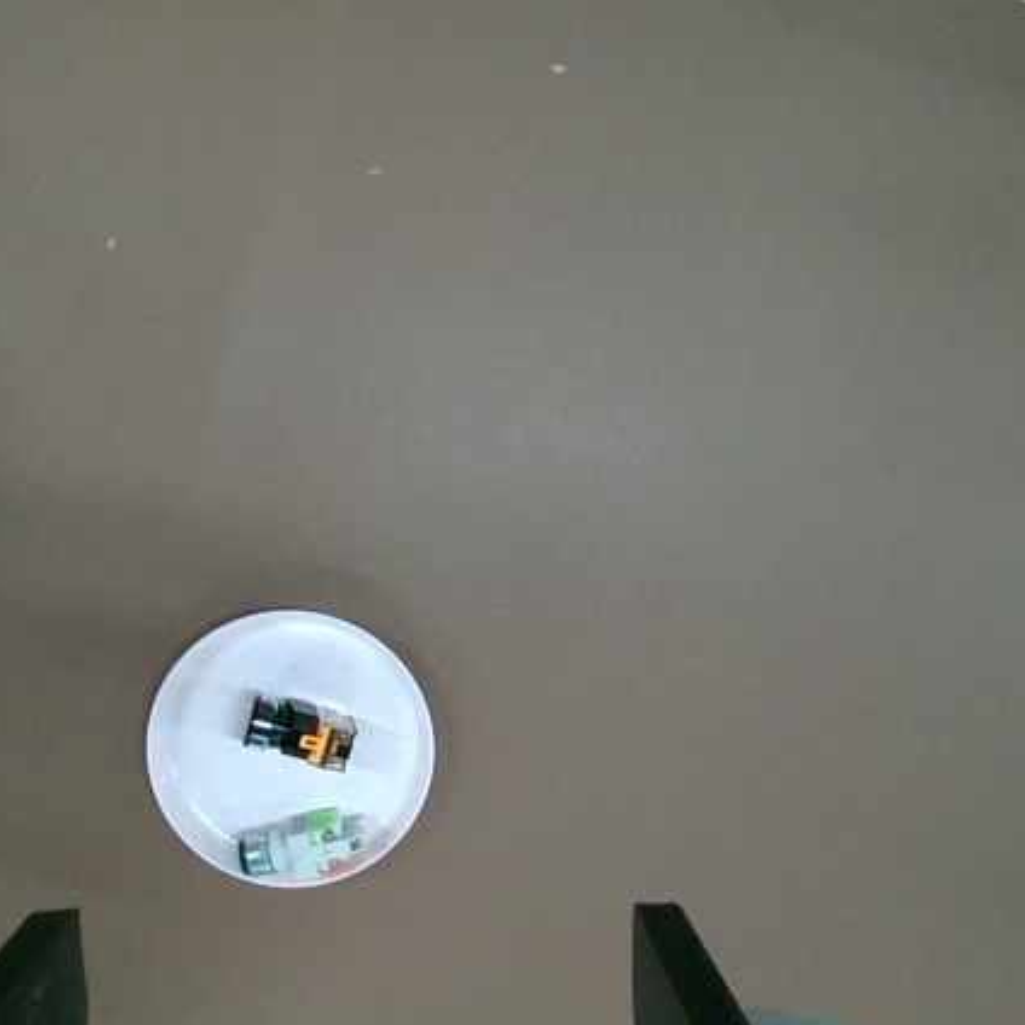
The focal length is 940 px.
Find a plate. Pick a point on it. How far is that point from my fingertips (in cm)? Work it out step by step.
Where the fingertips would meet: pixel (357, 924), depth ≈ 16.4 cm
Plate: pixel (216, 786), depth ≈ 61.5 cm
Forward = object depth - fingertip depth = 61.5 - 16.4 = 45.1 cm
Right of the fingertips ≈ -12.2 cm
Down from the fingertips ≈ 7.4 cm
Total distance = √(forward² + right² + down²) = √(45.1² + (-12.2)² + 7.4²) = 47.3 cm
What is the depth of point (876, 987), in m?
0.659
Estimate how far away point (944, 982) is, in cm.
66.0
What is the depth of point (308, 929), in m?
0.635
